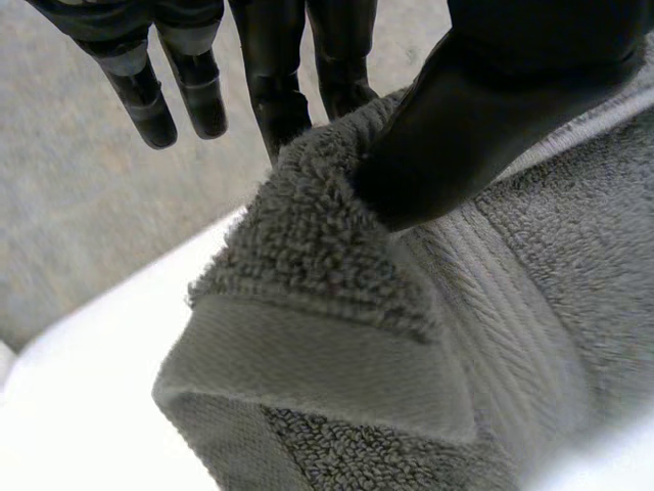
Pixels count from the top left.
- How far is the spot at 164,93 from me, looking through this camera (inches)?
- Around 22.1 in.
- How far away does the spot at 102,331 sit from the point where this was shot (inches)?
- Around 18.7 in.
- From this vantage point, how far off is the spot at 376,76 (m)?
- Around 0.700 m.
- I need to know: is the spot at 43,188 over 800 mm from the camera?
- No.
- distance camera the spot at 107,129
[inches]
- Around 21.3 in.
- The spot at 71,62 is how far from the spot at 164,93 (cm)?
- Around 11.2 cm.
